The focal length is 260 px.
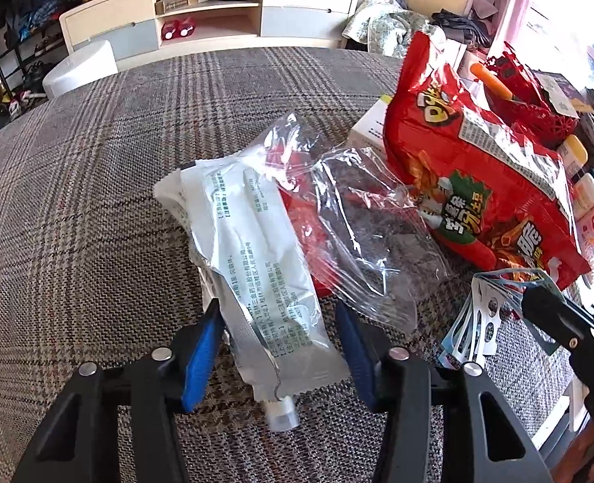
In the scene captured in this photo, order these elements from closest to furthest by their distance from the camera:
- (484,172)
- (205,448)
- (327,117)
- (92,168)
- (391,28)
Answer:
(205,448) < (484,172) < (92,168) < (327,117) < (391,28)

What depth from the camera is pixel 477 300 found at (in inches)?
5.60

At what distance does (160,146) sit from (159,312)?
0.427 ft

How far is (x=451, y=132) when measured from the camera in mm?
123

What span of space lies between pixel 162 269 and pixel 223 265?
55mm

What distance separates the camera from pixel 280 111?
211mm

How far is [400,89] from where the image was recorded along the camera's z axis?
0.432ft

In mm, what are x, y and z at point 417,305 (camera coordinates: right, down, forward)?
(74, 39, 145)

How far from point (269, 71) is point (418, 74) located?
0.600 feet

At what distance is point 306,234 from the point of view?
121 millimetres

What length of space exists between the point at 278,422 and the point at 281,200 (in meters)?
0.10

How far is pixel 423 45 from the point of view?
11.8 cm

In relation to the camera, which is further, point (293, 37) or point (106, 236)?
point (293, 37)

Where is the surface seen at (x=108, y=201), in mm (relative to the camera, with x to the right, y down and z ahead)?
(-129, -27, 145)

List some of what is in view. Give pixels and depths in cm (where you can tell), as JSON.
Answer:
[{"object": "bench", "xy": [68, 219], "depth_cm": 13.5}, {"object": "clear wrapper", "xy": [366, 236]}]

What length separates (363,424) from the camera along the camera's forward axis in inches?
4.37

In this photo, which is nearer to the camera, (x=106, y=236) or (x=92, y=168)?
(x=106, y=236)

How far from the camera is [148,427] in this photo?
43mm
